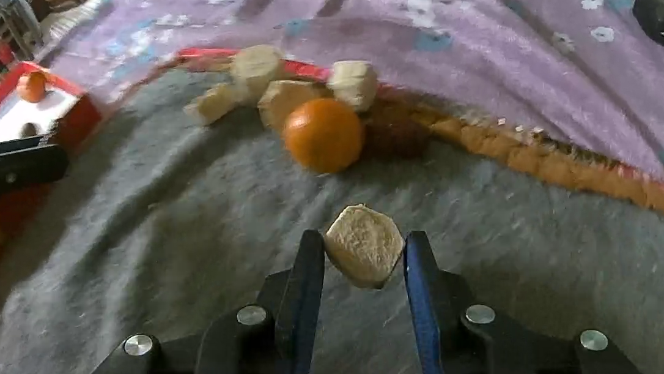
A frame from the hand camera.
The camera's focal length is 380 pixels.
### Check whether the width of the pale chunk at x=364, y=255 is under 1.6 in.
Yes.

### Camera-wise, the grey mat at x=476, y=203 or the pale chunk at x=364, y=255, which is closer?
The pale chunk.

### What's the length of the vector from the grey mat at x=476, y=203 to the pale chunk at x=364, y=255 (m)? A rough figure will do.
About 0.06 m.

